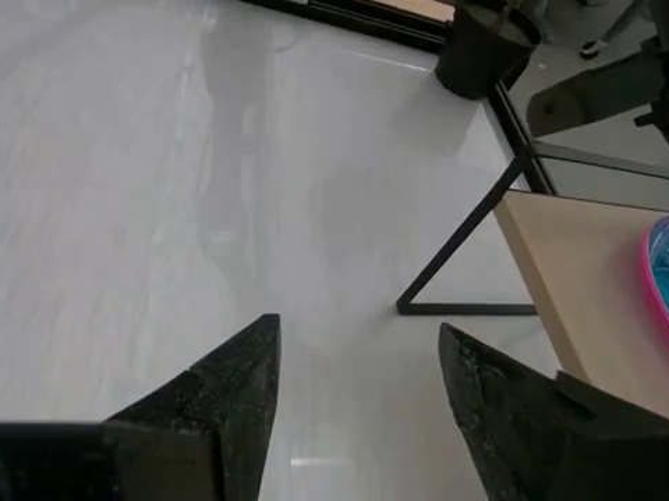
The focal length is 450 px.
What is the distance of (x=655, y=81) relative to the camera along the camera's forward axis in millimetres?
208

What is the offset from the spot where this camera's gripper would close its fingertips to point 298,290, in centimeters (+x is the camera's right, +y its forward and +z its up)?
(-3.4, 26.1, -1.3)

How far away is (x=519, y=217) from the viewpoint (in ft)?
0.910

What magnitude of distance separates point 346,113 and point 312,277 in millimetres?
239

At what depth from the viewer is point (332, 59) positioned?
0.588 m

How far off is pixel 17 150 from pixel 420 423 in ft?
1.260

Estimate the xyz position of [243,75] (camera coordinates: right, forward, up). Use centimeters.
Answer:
(-10.3, 50.4, 19.7)

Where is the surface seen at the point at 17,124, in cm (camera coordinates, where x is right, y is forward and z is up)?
(-26.7, 36.3, 10.6)

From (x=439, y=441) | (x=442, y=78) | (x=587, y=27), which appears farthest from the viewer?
(x=587, y=27)

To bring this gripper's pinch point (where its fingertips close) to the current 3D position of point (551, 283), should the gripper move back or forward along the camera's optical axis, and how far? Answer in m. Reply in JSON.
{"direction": "forward", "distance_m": 0.143}

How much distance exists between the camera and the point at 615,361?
23.6cm

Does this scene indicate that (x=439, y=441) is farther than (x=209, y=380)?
Yes

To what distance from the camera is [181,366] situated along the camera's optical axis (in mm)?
302

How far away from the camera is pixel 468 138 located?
0.589 meters

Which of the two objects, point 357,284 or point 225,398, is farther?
point 357,284

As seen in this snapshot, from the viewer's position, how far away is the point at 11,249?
304mm

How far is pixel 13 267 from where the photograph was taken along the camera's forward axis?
11.70 inches

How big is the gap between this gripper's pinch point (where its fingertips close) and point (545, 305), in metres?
0.176

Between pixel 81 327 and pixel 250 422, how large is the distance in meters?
0.267

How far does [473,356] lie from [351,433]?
0.256 metres

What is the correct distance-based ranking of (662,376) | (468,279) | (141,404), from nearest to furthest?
(141,404) < (662,376) < (468,279)

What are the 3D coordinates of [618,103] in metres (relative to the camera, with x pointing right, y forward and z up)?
(0.124, 0.203, 0.064)

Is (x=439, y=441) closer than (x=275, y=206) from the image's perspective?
Yes

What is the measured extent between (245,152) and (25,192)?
0.625 feet

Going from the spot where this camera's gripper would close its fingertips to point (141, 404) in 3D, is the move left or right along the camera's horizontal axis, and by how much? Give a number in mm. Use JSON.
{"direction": "left", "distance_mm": 32}

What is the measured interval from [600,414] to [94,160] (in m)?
0.402

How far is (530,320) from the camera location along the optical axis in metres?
0.443
